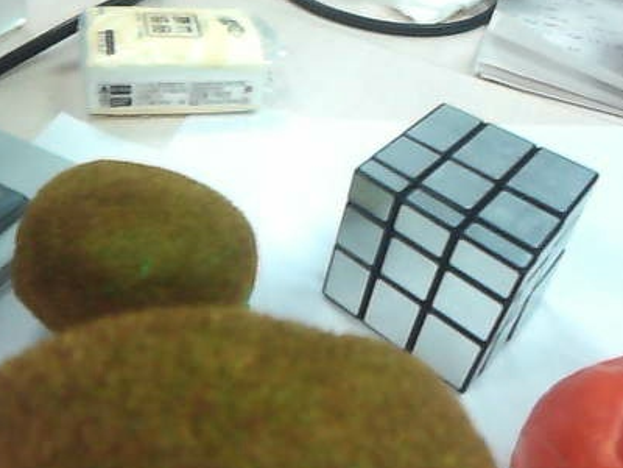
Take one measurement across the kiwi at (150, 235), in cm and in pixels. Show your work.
True span ≈ 6.4 cm
Opposite edges: (16, 254), (246, 222)
Span in the image = sqrt((246 - 16)^2 + (254 - 222)^2) = 232 px
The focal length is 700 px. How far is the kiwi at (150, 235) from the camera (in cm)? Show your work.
Depth = focal length * true span / span in the image = 700 * 6.4 / 232 = 19.3 cm
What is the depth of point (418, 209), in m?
0.200
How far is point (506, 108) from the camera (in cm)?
36.0
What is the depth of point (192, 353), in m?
0.074
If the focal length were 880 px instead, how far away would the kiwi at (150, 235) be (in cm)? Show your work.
Depth = focal length * true span / span in the image = 880 * 6.4 / 232 = 24.3 cm
